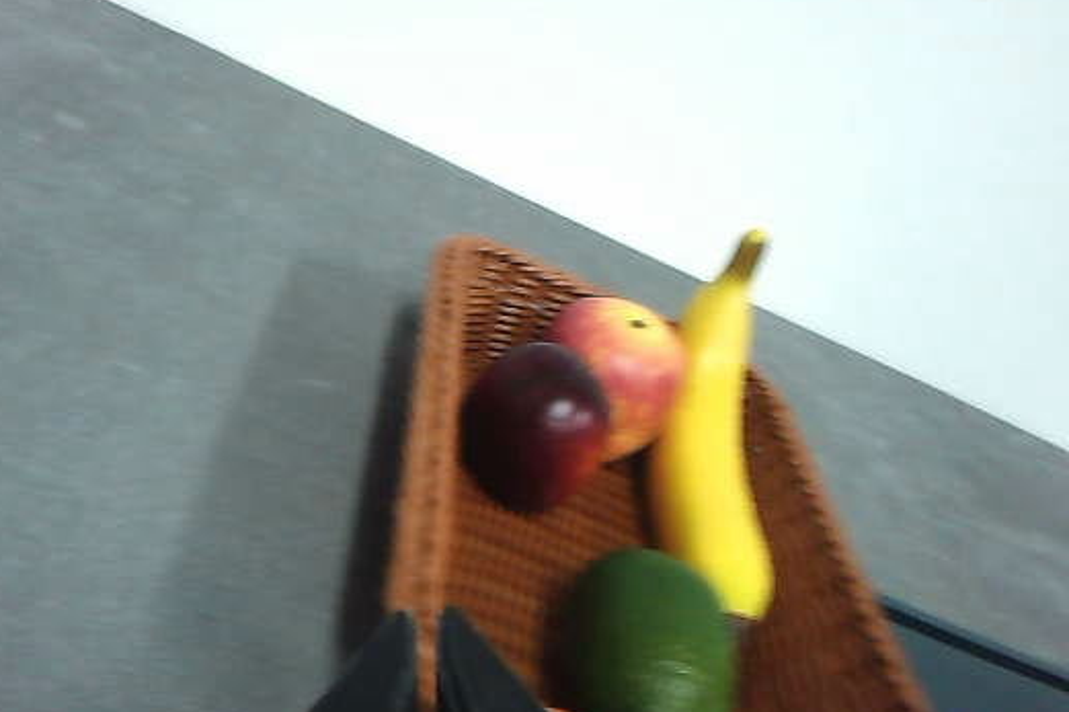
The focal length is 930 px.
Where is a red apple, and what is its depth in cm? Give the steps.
Pixel: (624, 362)
Edges: (600, 298), (658, 434)
Span in pixels = sqrt((658 - 600)^2 + (434 - 298)^2) = 148 px
True span: about 6.7 cm
Depth = focal length * true span / span in pixels = 930 * 6.7 / 148 = 42.1 cm
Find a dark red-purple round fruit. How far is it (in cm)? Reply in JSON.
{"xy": [536, 425], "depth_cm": 35.9}
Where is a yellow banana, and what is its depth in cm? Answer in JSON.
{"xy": [710, 464], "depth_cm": 40.2}
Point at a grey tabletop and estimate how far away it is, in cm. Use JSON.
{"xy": [44, 433], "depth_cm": 32.2}
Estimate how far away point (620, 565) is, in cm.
31.7
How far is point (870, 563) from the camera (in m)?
0.520
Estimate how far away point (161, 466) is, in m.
0.334
